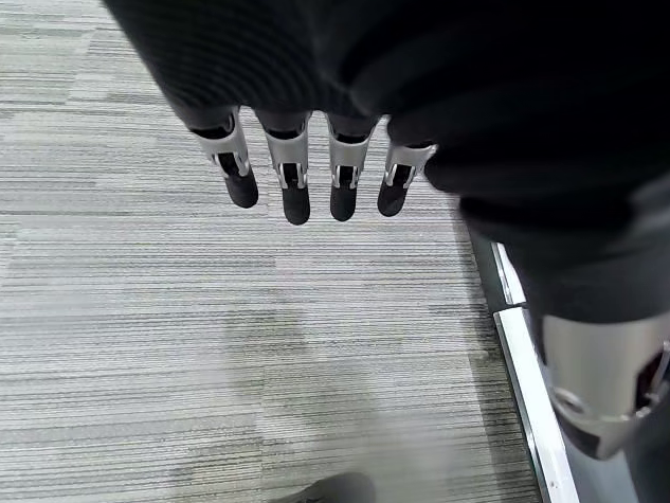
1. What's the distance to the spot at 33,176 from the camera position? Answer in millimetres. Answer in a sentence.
The estimated depth of the spot at 33,176 from the camera is 547 mm.
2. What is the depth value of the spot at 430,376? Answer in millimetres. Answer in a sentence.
The range from the camera to the spot at 430,376 is 466 mm.
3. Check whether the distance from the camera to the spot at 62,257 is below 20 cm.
no
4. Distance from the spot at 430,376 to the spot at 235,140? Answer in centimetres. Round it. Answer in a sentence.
The distance of the spot at 235,140 from the spot at 430,376 is about 44 cm.
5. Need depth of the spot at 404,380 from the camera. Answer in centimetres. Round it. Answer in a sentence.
The spot at 404,380 has a depth from the camera of 46 cm.
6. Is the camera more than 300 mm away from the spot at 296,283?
yes
